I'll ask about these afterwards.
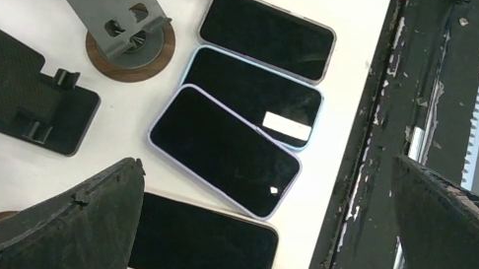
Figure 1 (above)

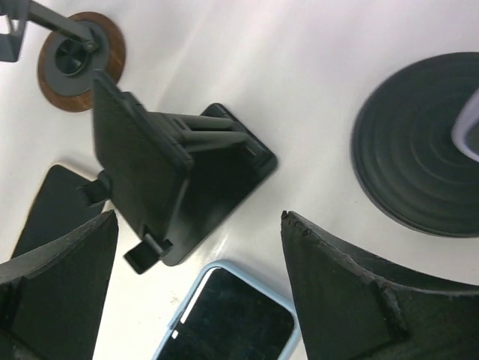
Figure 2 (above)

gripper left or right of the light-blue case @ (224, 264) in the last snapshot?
left
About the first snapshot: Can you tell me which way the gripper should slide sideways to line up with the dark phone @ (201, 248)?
left
